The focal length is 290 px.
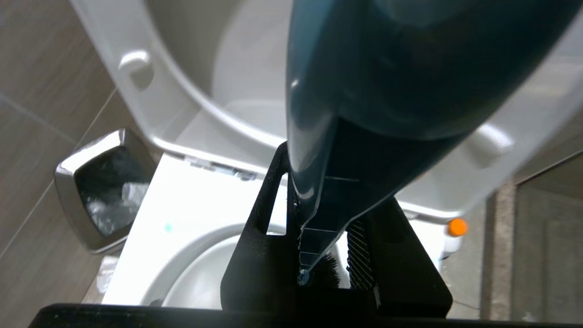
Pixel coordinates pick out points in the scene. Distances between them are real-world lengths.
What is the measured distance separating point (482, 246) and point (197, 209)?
719 millimetres

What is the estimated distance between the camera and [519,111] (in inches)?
8.20

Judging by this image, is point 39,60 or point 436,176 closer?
point 436,176

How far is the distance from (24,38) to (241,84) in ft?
1.584

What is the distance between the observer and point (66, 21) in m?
0.552

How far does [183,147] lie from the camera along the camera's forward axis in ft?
1.256

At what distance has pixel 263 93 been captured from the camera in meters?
0.279

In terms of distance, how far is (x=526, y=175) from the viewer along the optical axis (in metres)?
0.710

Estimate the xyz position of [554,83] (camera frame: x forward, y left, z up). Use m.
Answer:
(0.184, -0.166, 0.049)

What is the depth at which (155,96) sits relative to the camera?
0.304 meters

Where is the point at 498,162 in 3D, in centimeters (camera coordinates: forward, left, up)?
(25.4, -18.0, -0.2)

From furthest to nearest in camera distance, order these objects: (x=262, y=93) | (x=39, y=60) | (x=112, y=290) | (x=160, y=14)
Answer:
(x=39, y=60) > (x=112, y=290) > (x=262, y=93) > (x=160, y=14)

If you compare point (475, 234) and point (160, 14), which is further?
point (475, 234)

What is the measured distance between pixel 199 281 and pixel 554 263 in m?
0.802

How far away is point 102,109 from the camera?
2.213ft

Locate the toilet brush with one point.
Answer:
[364, 91]

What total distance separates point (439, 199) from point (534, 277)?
57.4 cm

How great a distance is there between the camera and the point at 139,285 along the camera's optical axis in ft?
1.212
